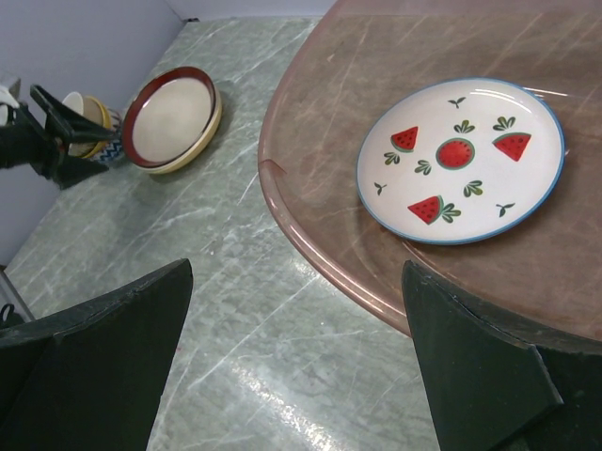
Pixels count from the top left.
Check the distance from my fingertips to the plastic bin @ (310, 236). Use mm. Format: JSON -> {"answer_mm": 118}
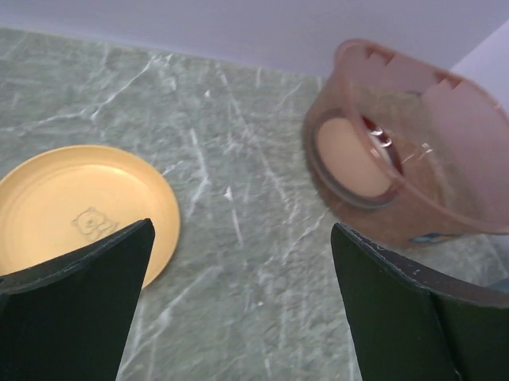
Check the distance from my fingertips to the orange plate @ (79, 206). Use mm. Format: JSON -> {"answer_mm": 302}
